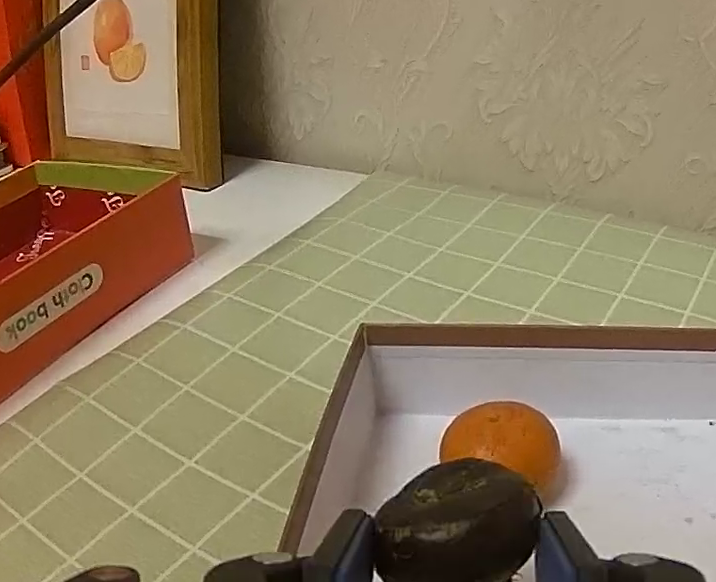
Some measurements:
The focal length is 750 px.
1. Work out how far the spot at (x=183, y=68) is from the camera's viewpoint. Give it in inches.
Roughly 22.3 inches from the viewpoint.
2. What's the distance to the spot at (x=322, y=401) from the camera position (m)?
It's 0.330 meters away.
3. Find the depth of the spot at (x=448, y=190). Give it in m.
Maybe 0.517 meters.
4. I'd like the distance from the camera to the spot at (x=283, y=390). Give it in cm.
I'd say 34.1 centimeters.
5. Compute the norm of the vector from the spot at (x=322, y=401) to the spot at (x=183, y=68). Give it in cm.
35.1 centimeters
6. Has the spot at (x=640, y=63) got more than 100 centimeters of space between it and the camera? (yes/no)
no
